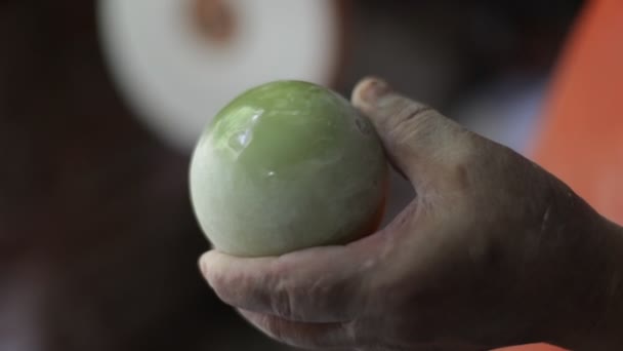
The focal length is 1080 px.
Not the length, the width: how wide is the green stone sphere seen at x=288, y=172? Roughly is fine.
3 in
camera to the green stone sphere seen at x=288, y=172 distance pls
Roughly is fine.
18 in
